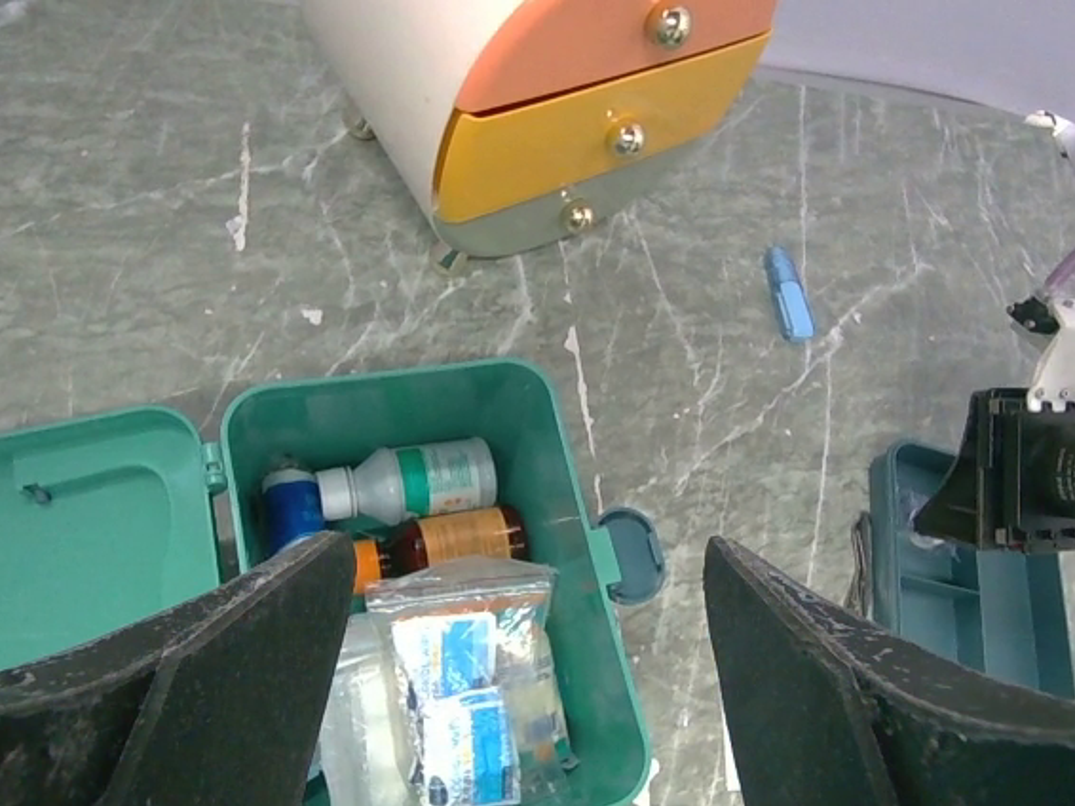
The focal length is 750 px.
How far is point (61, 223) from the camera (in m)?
0.457
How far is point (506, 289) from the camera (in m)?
0.535
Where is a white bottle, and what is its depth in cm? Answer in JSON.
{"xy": [430, 479], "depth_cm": 42.3}
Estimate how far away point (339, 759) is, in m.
0.361
